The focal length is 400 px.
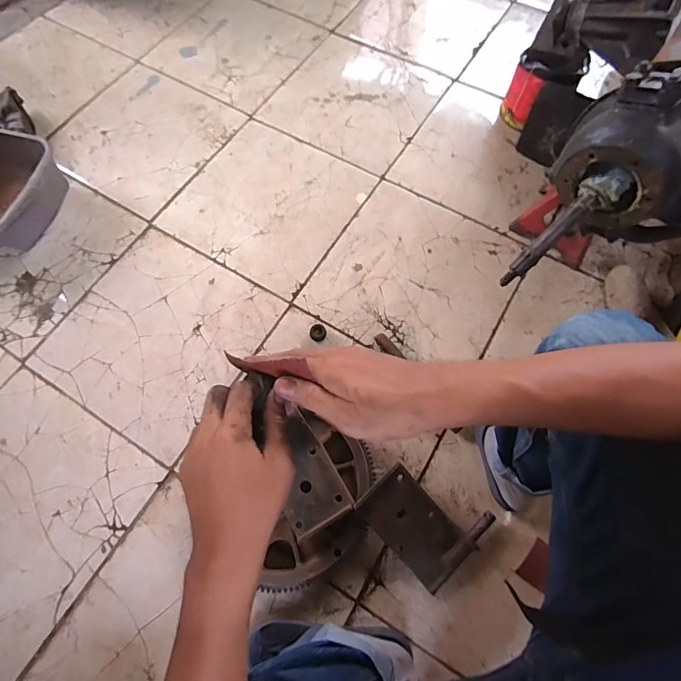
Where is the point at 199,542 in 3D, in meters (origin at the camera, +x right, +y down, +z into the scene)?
(-0.096, 0.138, 0.274)

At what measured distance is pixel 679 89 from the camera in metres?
0.498

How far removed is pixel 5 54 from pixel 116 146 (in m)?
0.554

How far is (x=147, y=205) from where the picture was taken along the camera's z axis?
0.969m

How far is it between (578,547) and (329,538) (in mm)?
382

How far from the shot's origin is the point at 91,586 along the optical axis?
0.680 metres

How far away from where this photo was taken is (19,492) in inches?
28.96

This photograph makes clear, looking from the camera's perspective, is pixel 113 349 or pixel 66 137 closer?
pixel 113 349

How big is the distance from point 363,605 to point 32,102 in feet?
4.784

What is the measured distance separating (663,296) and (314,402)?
0.926 m

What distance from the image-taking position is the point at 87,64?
113.1cm

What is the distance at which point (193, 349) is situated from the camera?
841mm

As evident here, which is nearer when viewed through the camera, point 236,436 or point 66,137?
point 236,436

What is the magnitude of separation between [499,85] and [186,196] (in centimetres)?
91.8

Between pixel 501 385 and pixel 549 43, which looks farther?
pixel 549 43

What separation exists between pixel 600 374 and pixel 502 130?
983mm

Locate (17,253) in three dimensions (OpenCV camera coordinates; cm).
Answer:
(-75.6, -20.3, 94.1)

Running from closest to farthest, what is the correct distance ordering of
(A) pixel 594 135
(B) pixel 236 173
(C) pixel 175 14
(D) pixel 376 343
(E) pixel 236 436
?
(E) pixel 236 436 < (A) pixel 594 135 < (D) pixel 376 343 < (B) pixel 236 173 < (C) pixel 175 14

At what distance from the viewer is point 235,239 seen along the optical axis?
36.77 inches

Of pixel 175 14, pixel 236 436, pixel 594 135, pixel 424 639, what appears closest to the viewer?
pixel 236 436

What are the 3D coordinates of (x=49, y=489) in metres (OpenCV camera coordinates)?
(-0.535, 0.275, 0.739)

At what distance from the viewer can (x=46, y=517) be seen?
0.719 meters

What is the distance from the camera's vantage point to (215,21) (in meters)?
1.192
